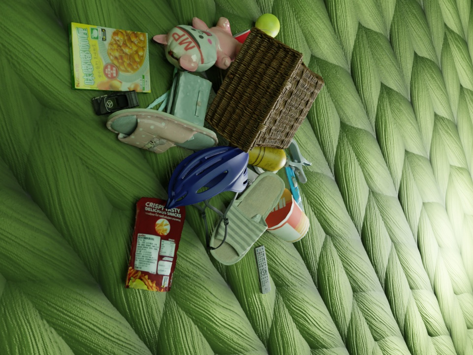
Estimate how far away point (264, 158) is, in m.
1.14
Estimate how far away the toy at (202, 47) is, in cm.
105.8
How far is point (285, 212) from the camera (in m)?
1.17
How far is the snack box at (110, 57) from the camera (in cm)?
95.9
